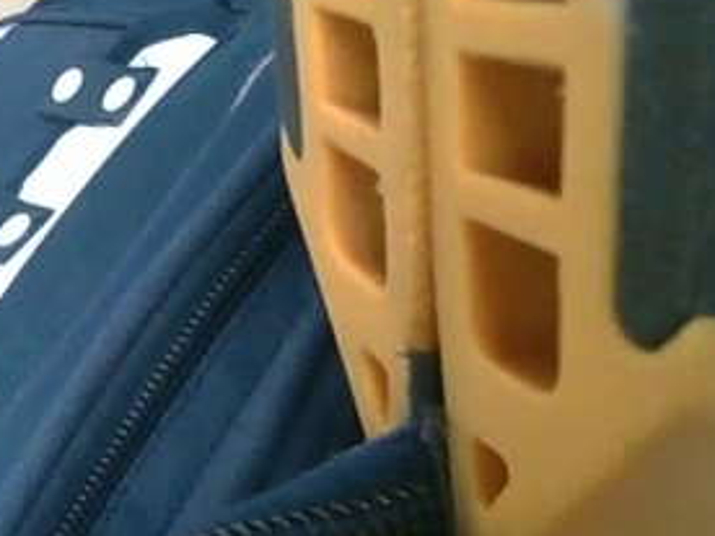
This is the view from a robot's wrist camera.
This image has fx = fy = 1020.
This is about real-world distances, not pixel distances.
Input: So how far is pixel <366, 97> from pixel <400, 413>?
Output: 2.6 cm
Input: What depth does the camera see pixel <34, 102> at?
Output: 35.7 cm
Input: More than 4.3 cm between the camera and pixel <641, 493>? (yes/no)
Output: Yes
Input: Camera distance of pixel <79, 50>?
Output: 36.5 cm
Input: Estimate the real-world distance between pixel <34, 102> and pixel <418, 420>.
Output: 30.9 cm
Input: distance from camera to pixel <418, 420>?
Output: 8.2 cm
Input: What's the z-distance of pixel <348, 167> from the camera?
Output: 8.9 cm
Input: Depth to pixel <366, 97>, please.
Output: 8.6 cm
